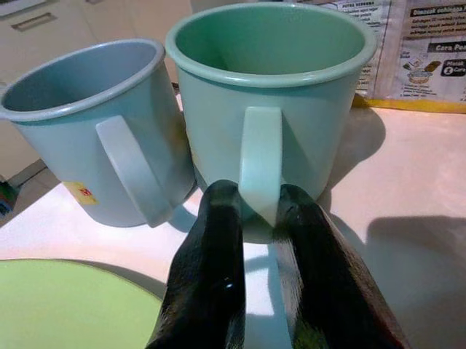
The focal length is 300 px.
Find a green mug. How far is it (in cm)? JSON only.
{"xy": [273, 95], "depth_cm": 10.3}
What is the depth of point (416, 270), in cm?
12.2
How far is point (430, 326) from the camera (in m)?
0.107
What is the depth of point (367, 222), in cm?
14.1
